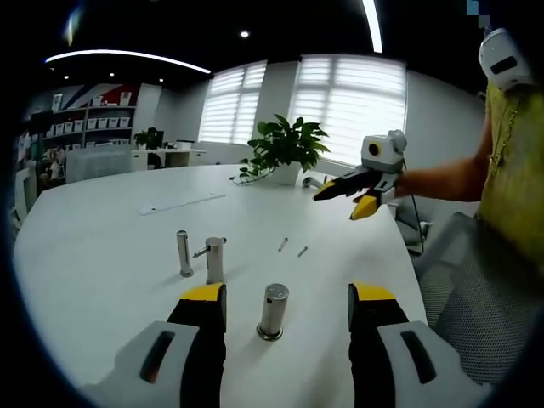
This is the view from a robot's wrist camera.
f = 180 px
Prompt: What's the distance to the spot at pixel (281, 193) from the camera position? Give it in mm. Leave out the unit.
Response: 734

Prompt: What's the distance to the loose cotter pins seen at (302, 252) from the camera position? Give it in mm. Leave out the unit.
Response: 321

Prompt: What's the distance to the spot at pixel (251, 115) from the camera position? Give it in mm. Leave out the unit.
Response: 2957

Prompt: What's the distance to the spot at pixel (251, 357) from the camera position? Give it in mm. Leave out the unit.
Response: 120

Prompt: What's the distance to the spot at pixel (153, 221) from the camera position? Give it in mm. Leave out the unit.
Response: 313

